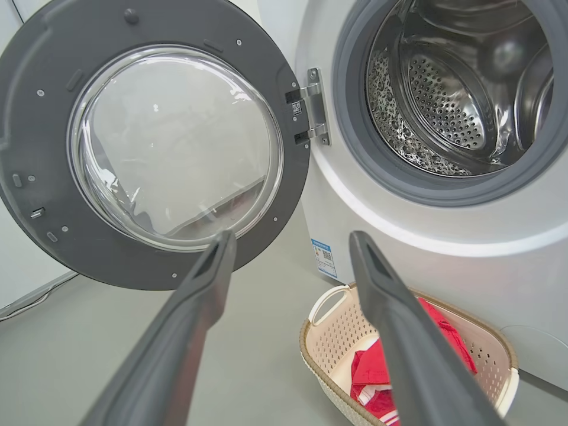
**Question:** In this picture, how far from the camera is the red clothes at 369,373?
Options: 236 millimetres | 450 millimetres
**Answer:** 450 millimetres

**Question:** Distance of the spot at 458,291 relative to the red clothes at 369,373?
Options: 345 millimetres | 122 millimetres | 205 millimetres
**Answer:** 205 millimetres

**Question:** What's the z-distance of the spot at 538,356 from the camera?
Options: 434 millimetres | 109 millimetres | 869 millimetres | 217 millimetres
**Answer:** 434 millimetres

